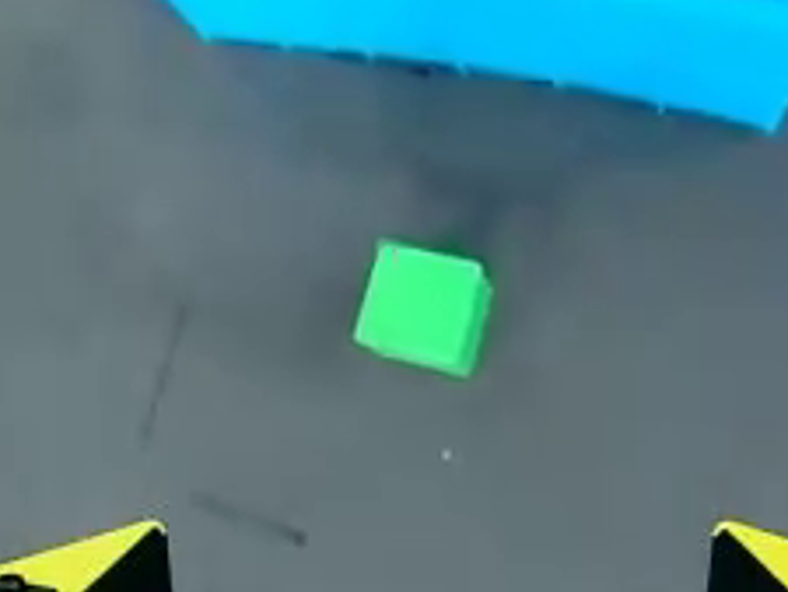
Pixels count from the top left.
Estimate how far from the lens the green cube located at (422,313) is.
A: 204 millimetres
B: 859 millimetres
C: 419 millimetres
D: 100 millimetres
A
Width across the green cube located at (422,313), please.
A: 69 millimetres
B: 35 millimetres
B
